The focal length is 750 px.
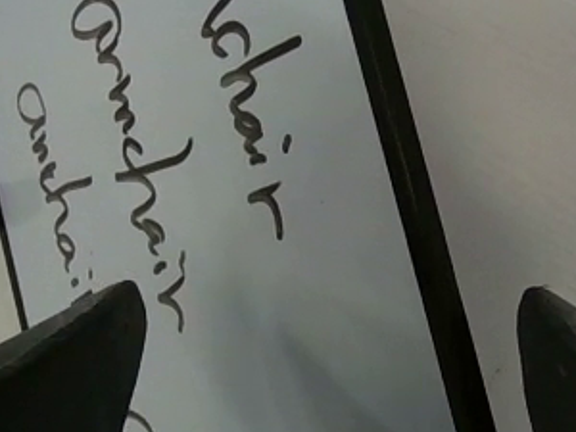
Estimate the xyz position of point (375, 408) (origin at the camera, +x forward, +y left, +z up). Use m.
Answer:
(0.149, -0.018, -0.038)

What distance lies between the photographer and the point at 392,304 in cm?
14.2

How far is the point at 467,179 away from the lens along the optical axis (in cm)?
28.0

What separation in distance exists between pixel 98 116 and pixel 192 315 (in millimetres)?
67

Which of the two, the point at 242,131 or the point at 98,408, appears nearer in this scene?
the point at 98,408

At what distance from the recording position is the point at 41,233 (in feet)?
0.886

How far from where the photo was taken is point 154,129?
0.200 meters

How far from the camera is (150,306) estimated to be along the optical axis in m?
0.215

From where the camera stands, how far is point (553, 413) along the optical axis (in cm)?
11.9

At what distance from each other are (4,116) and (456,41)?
0.555 ft

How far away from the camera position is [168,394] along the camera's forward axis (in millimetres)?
215

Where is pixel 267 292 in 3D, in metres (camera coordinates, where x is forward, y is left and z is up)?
(0.172, 0.004, -0.017)

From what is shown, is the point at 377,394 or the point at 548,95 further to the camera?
the point at 548,95

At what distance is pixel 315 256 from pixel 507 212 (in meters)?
0.142

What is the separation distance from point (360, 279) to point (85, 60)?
0.394 ft

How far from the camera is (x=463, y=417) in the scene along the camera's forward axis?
13.3cm

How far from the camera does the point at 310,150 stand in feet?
0.507

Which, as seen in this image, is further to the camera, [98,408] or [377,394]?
[377,394]

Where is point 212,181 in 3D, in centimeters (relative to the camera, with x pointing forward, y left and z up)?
(18.3, 1.8, 0.8)

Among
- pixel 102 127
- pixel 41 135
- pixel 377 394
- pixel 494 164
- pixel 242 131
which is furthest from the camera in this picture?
pixel 494 164

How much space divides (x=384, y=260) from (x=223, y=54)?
63 millimetres

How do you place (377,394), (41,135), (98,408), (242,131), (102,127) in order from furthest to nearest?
1. (41,135)
2. (102,127)
3. (242,131)
4. (377,394)
5. (98,408)

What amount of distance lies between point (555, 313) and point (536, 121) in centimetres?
16.7
